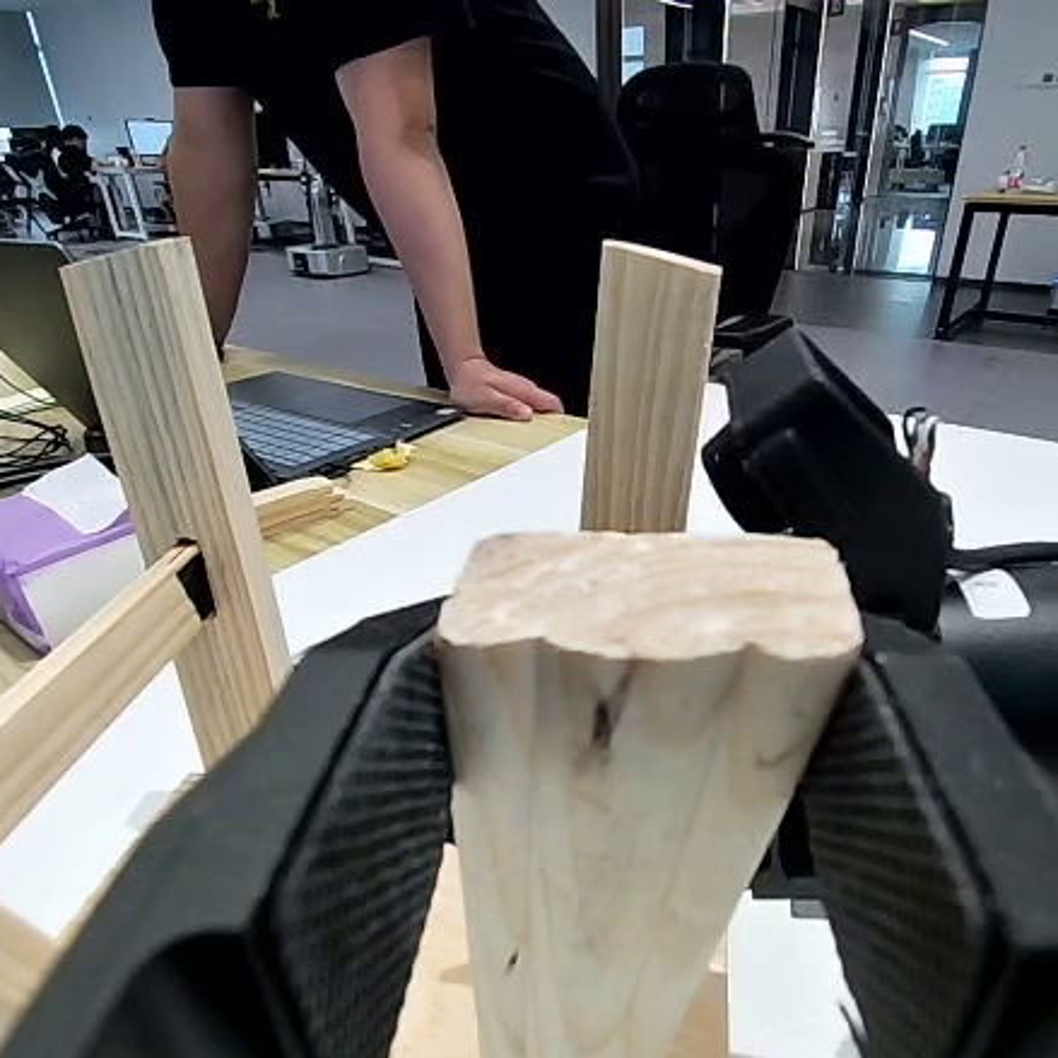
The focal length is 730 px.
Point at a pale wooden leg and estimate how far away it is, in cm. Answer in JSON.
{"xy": [654, 295], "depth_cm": 11.7}
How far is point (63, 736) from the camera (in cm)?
14.8
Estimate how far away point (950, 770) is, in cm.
6.1
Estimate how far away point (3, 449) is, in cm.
78.9
